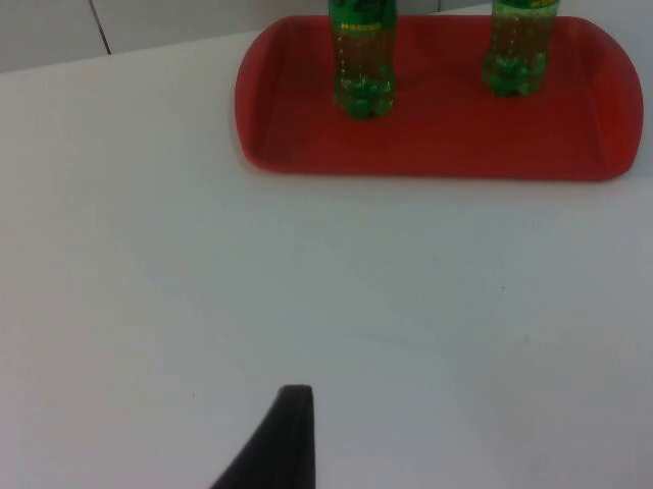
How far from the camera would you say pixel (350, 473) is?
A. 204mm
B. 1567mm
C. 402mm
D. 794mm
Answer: C. 402mm
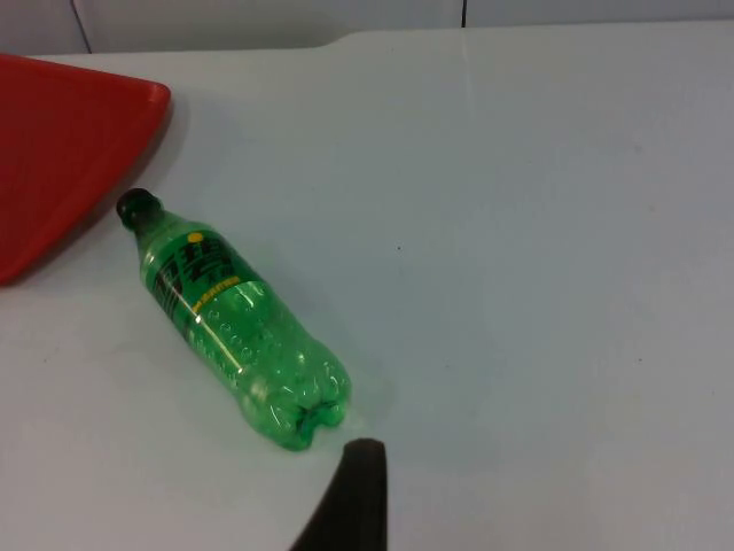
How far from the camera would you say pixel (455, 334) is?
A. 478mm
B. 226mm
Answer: A. 478mm
